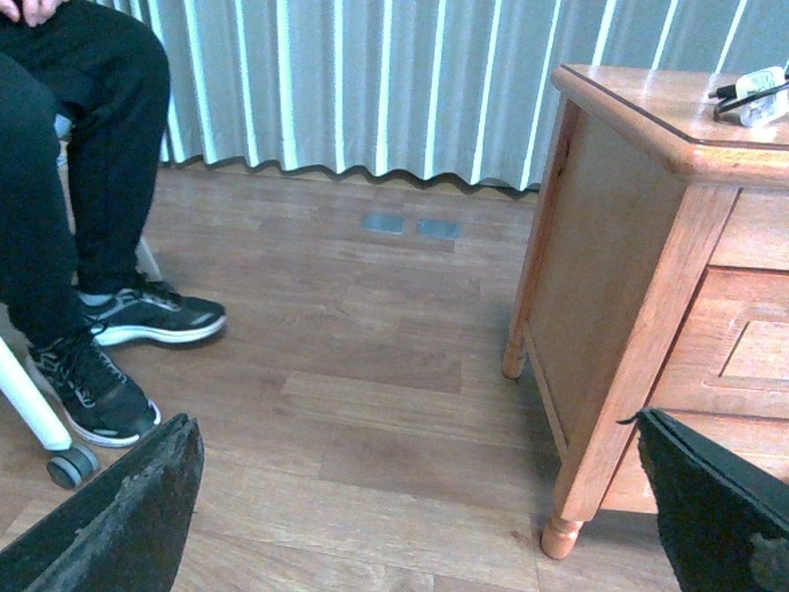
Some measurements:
> Work out how far left or right the charger at pixel (762, 94) is from the claw.
(a) 0.286 m to the right
(b) 0.286 m to the left
a
> Along the gripper's pointing direction, would the charger at pixel (762, 94) lie beyond a 0.2 m advance?
(a) Yes
(b) No
a
> In the gripper's camera frame: up or down to point at the charger at pixel (762, 94)?
(a) down
(b) up
b
